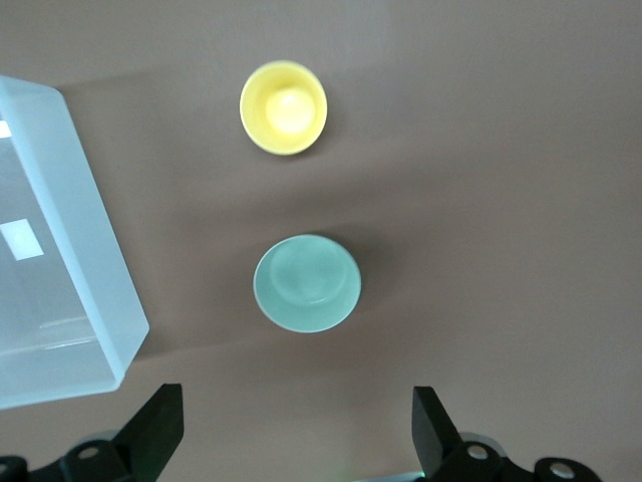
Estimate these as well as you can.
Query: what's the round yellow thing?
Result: a small bowl or cup
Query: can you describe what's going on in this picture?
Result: two small round containers, one yellow and one teal, sit on a plain greyish-brown surface. a translucent bluish bin is partly in view on the left, and two black gripper fingers reach in from the bottom.
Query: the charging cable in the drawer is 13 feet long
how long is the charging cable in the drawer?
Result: the charging cable is 13 feet long.
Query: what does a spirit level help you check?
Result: it helps you check whether a surface is perfectly horizontal or vertical.
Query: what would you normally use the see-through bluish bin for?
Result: storing or holding things
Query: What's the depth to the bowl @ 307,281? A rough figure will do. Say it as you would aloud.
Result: Forty-nine centimetres.
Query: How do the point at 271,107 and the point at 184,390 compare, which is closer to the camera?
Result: The point at 271,107.
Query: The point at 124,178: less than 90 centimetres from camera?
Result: Yes.
